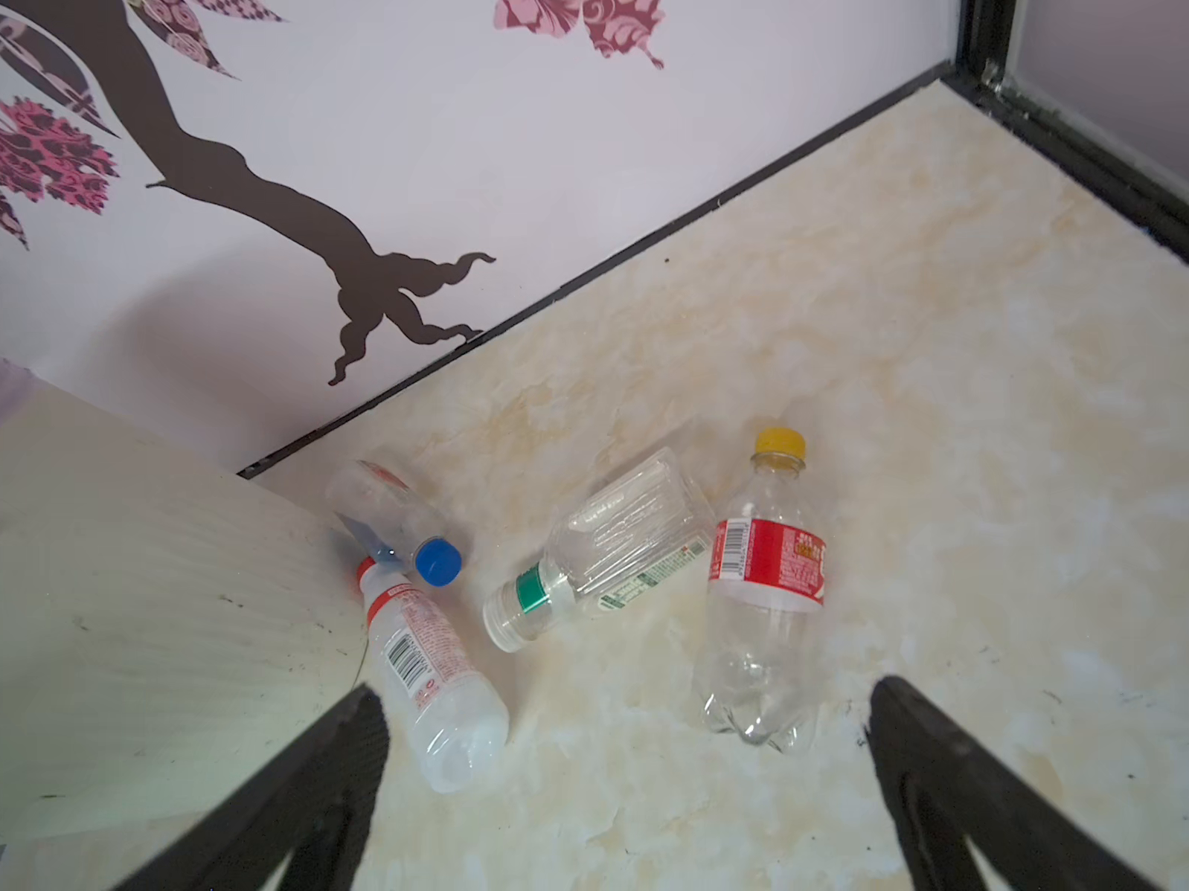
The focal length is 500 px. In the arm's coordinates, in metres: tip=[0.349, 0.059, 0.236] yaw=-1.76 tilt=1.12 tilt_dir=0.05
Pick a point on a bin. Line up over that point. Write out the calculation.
Bin: pixel (126, 616)
Spot straight below the gripper: (809, 754)
Error right in the image ≈ -0.329 m
Error up in the image ≈ 0.065 m
Image right, in the arm's axes = (cos(yaw), sin(yaw)) = (cos(-1.76), sin(-1.76)) = (-0.188, -0.982)
Image up, in the arm's axes = (-sin(yaw), cos(yaw)) = (0.982, -0.188)
Move = error right * image right + error up * image up = -0.329 * (-0.188, -0.982) + 0.065 * (0.982, -0.188) = (0.126, 0.311) m
Goal = tip + move = (0.349, 0.059) + (0.126, 0.311) = (0.475, 0.370) m
Distance to move = sqrt(0.126^2 + 0.311^2) = 0.336 m
Lined up before the move (within 0.02 m)? 0.336 >= 0.02, so no
